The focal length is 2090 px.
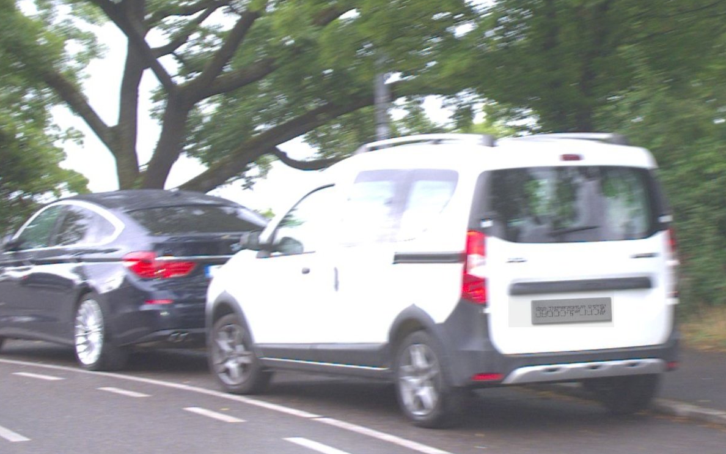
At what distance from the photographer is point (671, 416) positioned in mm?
13651

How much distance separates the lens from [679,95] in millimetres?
18240

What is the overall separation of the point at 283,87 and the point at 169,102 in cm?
192

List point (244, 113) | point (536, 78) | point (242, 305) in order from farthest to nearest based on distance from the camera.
point (244, 113), point (536, 78), point (242, 305)

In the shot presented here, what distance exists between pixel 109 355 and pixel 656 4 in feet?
28.7

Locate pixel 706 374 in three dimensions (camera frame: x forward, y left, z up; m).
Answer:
(15.71, -2.59, -1.10)

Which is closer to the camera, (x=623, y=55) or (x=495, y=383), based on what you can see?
(x=495, y=383)

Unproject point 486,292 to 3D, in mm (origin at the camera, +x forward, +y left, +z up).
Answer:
(12223, -718, -379)

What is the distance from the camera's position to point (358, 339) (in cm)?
1392

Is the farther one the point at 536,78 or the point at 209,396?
the point at 536,78

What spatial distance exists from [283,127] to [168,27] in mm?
3232

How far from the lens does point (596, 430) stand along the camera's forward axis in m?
13.3

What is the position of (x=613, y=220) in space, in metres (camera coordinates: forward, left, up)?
(12.89, -1.55, 0.04)

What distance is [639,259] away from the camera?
13023 mm

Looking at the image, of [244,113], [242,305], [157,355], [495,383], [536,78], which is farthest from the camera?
[244,113]

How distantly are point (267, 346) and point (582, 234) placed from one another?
3228 millimetres

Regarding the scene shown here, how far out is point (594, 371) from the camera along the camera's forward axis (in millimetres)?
12811

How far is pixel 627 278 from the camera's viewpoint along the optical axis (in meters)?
13.0

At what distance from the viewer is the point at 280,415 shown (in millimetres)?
14453

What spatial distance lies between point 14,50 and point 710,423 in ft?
64.2

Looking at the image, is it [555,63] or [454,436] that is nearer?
[454,436]

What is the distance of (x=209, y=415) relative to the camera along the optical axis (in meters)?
14.5

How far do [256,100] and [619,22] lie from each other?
12.9 m
